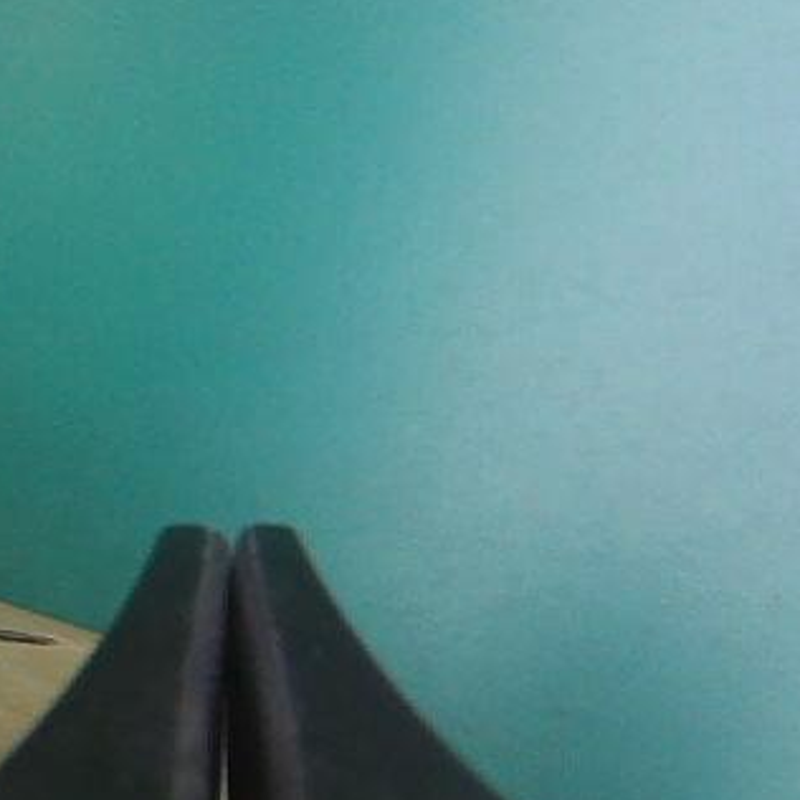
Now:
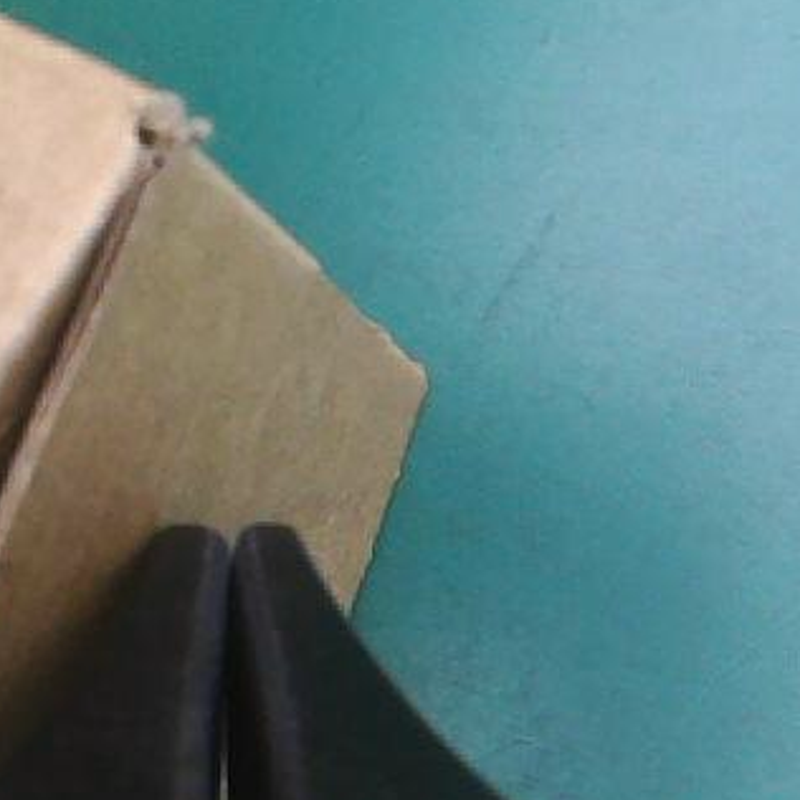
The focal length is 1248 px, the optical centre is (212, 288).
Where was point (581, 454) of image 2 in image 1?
hidden
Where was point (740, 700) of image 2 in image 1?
out of view
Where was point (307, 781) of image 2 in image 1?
on the gripper
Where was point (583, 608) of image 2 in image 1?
out of view
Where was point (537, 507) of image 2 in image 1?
hidden
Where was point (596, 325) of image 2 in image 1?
hidden
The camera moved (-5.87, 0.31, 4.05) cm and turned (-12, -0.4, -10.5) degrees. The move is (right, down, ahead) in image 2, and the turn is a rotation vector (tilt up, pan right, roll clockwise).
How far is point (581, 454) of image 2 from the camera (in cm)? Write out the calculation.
Same point in image 1: hidden, so can't triangulate
Depth by eye: about 25.1 cm
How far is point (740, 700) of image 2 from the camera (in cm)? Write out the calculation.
Same point in image 1: out of view, so can't triangulate
Depth by eye: about 23.8 cm
